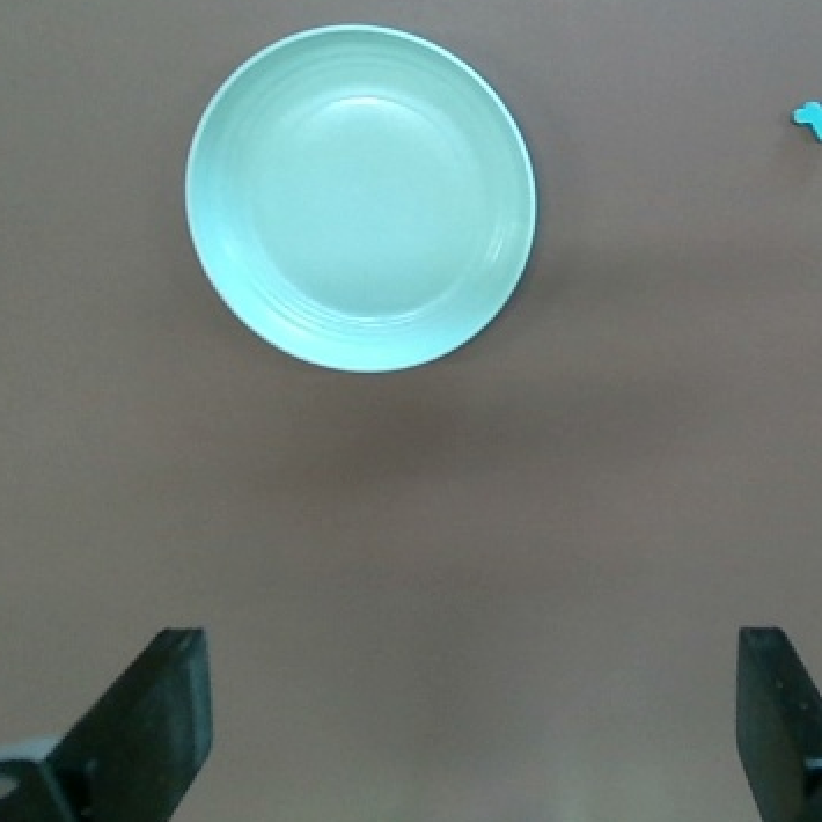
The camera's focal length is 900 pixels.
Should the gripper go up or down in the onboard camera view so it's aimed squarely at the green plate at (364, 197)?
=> up
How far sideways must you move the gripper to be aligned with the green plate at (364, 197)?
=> 89 mm to the left
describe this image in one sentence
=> A pale mint-green round plate sits on a brownish-grey surface, with two dark gripper fingers at the bottom corners and a small bright blue object cut off at the right edge.
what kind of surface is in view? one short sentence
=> It's a plain, flat brownish-grey surface.
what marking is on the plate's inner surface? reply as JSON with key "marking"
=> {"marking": "concentric rings"}
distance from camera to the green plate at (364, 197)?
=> 527 mm
